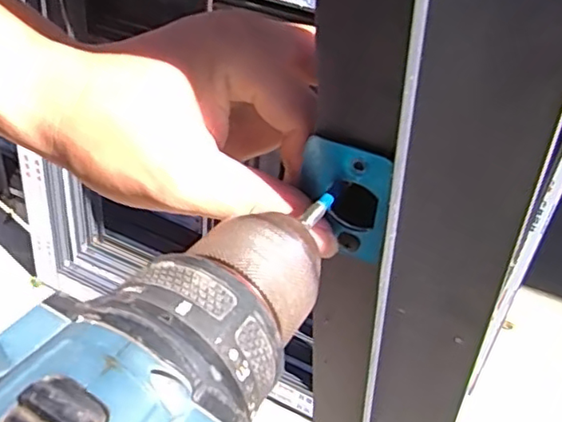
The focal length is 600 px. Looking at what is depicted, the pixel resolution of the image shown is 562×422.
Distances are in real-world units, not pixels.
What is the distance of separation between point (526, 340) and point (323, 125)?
128.7cm

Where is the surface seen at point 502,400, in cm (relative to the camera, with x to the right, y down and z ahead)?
(47.3, 40.3, 127.5)

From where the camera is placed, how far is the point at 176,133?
0.711 ft

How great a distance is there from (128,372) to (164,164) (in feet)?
0.37

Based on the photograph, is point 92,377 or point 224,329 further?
point 224,329

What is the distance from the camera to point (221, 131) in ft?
0.76

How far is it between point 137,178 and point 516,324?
4.303 feet

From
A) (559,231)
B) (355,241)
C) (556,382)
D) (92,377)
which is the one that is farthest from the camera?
(559,231)

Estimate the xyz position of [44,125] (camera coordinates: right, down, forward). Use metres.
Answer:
(-0.091, -0.033, 0.229)

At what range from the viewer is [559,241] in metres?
1.85

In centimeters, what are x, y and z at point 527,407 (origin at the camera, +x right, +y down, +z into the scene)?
(51.6, 41.1, 125.1)

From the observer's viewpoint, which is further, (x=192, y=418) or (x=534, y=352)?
(x=534, y=352)

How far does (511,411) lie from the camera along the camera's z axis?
49.38 inches

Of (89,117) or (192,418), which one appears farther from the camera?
(89,117)

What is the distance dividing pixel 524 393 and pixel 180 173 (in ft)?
4.12

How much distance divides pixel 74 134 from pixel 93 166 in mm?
14

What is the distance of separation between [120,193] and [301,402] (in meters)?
1.01

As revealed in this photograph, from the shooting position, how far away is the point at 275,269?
0.531 ft

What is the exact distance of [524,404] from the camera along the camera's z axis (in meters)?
1.25

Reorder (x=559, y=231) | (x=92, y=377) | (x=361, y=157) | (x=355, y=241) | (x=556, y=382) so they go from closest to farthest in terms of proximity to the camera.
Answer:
(x=92, y=377) → (x=361, y=157) → (x=355, y=241) → (x=556, y=382) → (x=559, y=231)

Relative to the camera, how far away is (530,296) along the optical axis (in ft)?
4.68

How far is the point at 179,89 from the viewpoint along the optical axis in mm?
215

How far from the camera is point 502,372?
131.6 centimetres
